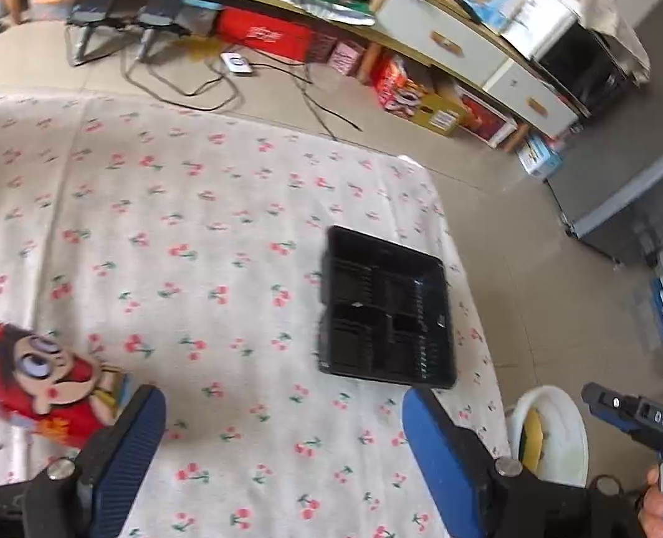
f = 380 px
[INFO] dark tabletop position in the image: Not found.
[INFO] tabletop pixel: column 235, row 524
